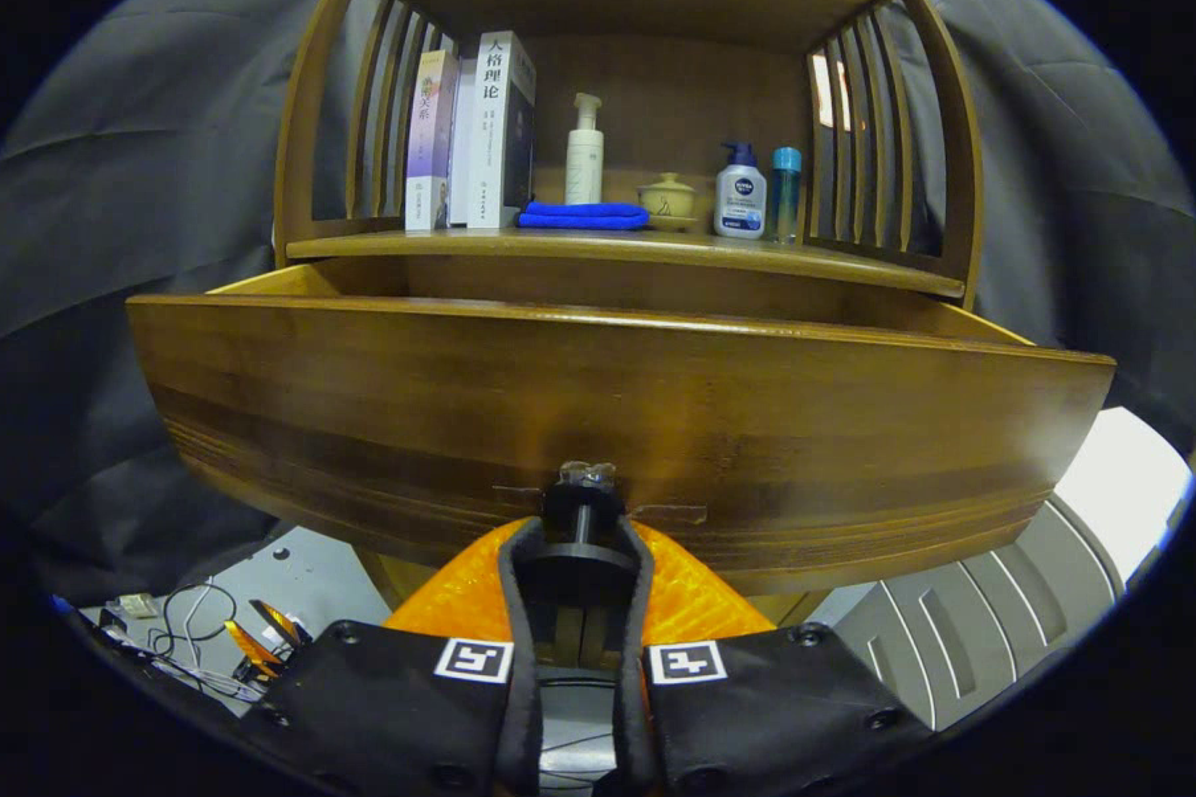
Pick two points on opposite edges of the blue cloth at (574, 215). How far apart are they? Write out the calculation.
True span ≈ 13.4 cm
Edge pixels: (518, 215), (648, 217)
Span in the image = sqrt((648 - 518)^2 + (217 - 215)^2) = 130 px
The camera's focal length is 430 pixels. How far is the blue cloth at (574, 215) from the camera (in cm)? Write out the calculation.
Depth = focal length * true span / span in the image = 430 * 13.4 / 130 = 44.3 cm
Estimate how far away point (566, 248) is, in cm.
25.7
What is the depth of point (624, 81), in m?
0.495
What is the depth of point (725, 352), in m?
0.121
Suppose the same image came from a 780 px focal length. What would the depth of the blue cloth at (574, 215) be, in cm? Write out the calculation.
Depth = focal length * true span / span in the image = 780 * 13.4 / 130 = 80.4 cm
